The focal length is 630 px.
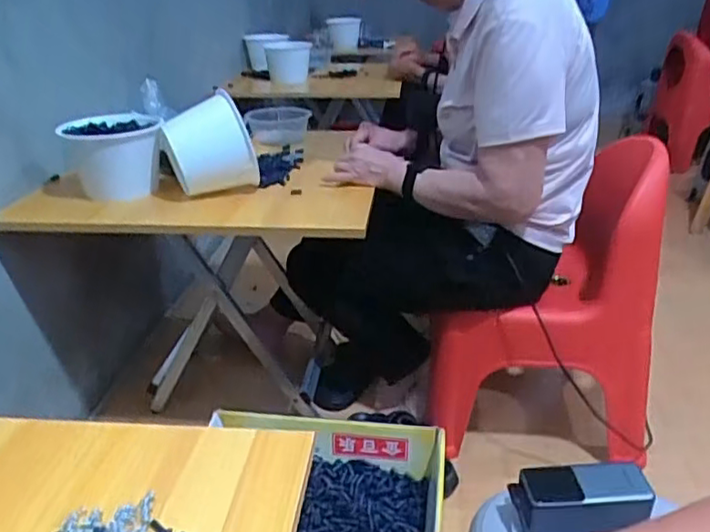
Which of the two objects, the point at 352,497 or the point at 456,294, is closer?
the point at 352,497

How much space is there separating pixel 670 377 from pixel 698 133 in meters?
1.384

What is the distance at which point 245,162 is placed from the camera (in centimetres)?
100.8

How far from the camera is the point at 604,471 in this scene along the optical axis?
26.28 inches

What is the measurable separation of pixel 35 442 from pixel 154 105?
978mm

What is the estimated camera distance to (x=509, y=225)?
3.225ft

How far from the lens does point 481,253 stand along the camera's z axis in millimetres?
1023

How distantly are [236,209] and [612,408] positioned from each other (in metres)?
0.730

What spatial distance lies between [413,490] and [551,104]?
619mm

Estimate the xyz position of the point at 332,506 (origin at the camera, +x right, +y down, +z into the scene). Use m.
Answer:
(-0.035, 0.366, 0.960)

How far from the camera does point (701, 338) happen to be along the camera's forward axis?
4.789 feet

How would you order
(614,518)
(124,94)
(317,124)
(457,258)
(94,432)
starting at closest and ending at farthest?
1. (94,432)
2. (614,518)
3. (457,258)
4. (124,94)
5. (317,124)

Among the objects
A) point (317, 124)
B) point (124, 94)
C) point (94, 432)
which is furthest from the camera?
point (317, 124)

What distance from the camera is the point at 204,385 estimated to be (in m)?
1.322

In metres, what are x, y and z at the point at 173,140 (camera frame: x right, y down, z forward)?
(-0.289, -0.200, 1.007)

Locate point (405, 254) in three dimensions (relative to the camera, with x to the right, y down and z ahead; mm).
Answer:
(86, -20, 1084)

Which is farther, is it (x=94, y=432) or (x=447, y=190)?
(x=447, y=190)

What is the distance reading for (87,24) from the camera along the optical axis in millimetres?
1213

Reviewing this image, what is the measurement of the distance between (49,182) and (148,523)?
32.66 inches

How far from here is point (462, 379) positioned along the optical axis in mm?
1121

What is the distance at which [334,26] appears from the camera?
8.129 feet

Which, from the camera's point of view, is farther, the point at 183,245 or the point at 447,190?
the point at 183,245

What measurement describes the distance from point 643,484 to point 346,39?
2.315 metres
